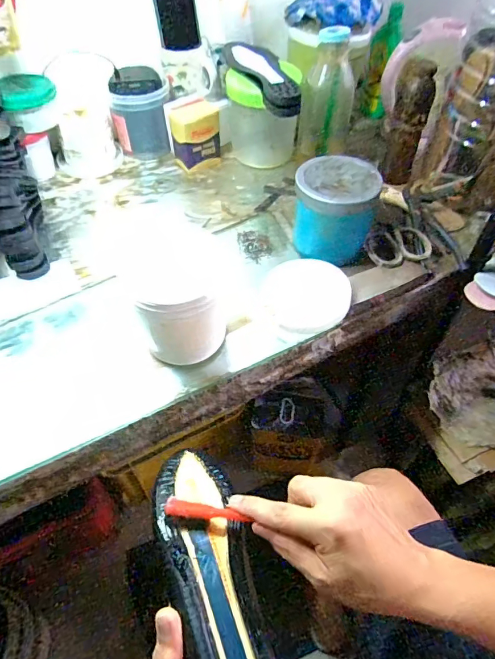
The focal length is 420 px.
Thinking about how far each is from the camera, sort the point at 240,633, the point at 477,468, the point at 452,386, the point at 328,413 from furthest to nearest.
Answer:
1. the point at 328,413
2. the point at 452,386
3. the point at 477,468
4. the point at 240,633

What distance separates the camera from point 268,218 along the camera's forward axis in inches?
28.96

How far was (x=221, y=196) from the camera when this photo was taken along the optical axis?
2.611 ft

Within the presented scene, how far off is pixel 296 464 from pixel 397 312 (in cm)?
47.7

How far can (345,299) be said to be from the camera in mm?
578

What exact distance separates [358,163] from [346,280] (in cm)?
18.9

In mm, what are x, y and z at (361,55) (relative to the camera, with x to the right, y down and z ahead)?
(237, -572, 873)

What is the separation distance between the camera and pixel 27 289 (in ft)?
2.051

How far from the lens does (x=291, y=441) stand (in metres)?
0.970

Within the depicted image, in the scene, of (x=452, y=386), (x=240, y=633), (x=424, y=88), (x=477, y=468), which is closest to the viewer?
(x=240, y=633)

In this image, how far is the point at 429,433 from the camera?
2.692 feet

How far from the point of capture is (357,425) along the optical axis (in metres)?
0.932

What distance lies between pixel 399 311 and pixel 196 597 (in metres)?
0.495

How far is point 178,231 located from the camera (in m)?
0.721

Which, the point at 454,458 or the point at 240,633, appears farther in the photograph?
the point at 454,458

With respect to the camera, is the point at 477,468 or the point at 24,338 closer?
the point at 24,338

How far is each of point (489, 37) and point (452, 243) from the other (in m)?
0.286

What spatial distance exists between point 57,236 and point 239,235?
312mm

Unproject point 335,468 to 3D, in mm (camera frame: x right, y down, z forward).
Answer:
(202, 319, 961)

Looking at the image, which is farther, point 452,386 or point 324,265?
point 452,386

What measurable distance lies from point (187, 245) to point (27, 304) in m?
0.257

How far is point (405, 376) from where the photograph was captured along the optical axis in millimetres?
864

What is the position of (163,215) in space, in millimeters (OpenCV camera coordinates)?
(-153, -207, 756)
